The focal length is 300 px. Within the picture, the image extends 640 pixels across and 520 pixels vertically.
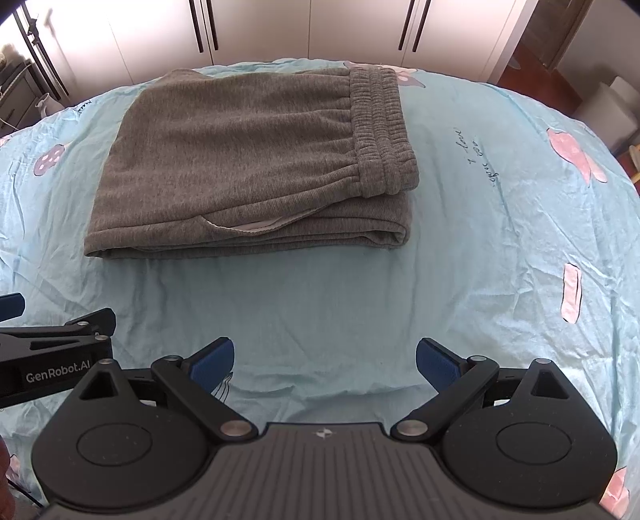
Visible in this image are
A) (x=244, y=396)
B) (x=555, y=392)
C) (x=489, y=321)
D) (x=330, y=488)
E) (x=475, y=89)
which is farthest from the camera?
(x=475, y=89)

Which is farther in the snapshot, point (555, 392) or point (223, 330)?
point (223, 330)

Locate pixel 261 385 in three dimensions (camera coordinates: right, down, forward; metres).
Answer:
(-0.050, 0.088, 0.217)

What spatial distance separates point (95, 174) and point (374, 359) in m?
0.417

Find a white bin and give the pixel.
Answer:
(611, 105)

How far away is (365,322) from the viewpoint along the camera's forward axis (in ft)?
0.798

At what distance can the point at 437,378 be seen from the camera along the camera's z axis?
0.353ft

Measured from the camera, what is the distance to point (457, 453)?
0.046 metres

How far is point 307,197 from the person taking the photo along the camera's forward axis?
218mm

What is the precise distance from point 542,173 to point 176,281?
49.0cm

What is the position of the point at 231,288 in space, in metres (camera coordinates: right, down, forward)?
(-0.080, 0.013, 0.245)

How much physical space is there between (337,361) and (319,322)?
0.035 m

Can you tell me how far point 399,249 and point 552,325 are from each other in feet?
0.635

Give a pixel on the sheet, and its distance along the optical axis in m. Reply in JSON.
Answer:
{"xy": [480, 241], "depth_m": 0.283}

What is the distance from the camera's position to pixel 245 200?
21.8 centimetres

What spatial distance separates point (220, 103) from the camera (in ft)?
0.863

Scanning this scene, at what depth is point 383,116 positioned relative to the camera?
241 mm

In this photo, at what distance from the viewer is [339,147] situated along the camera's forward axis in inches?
9.35

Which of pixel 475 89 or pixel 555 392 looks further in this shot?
pixel 475 89
